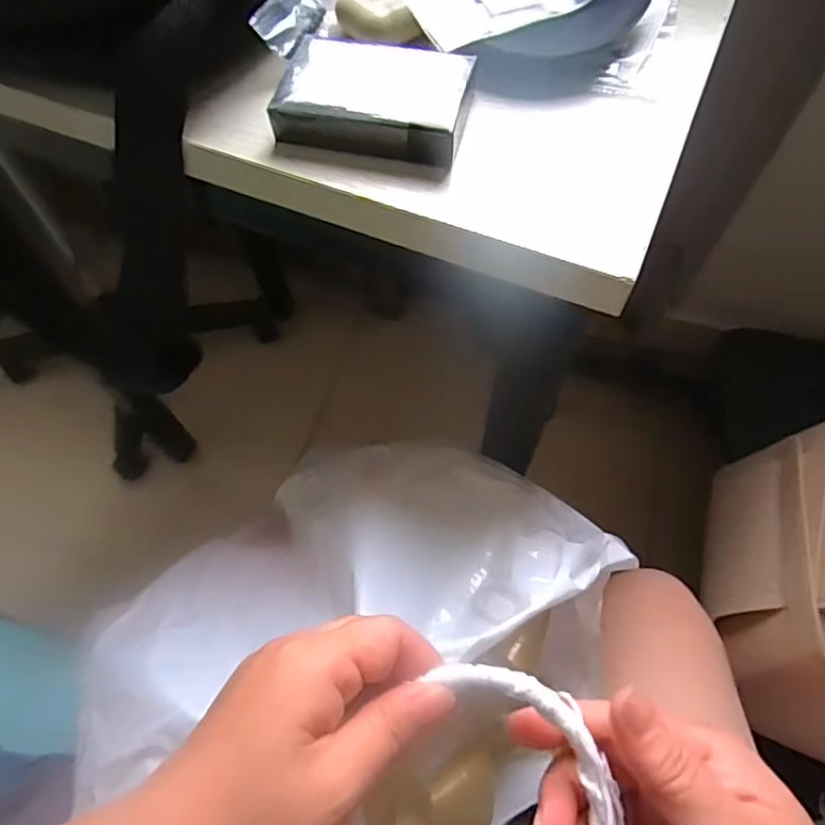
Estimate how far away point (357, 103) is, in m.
0.268
